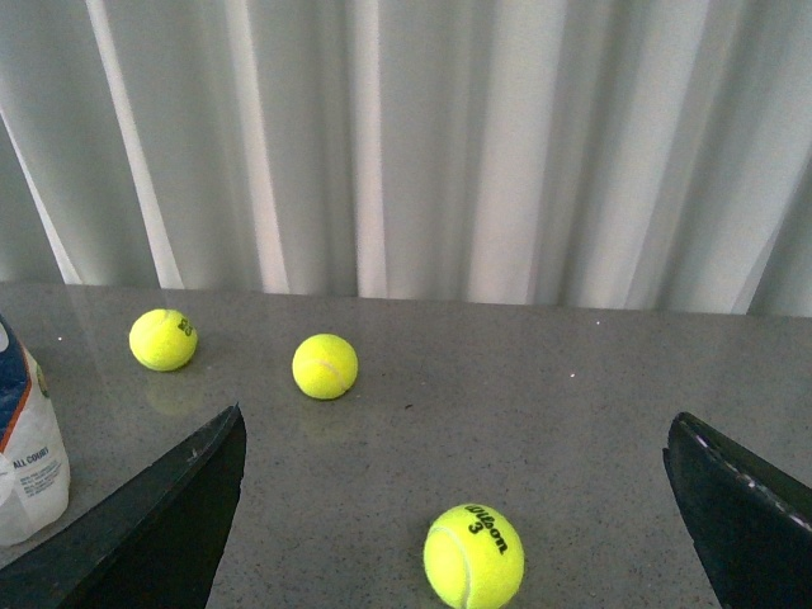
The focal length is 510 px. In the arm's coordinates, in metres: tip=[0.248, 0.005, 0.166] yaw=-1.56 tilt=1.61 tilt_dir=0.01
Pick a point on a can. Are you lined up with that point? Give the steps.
Can: at (28, 444)
Spot straight below the gripper: below the image
Offset right in the image ≈ -0.282 m
Offset up in the image ≈ 0.192 m
Image right, in the arm's axes = (cos(yaw), sin(yaw)) = (cos(-1.56), sin(-1.56)) = (0.011, -1.000)
Image up, in the arm's axes = (-sin(yaw), cos(yaw)) = (1.000, 0.011)
Move = offset right × image right + offset up × image up = -0.282 × (0.011, -1.000) + 0.192 × (1.000, 0.011) = (0.189, 0.284) m
New position = tip + move = (0.248, 0.005) + (0.189, 0.284) = (0.437, 0.289) m
Length of the move = √(0.189² + 0.284²) = 0.341 m
Lined up (within 0.02 m)? 0.341 ≥ 0.02, so no
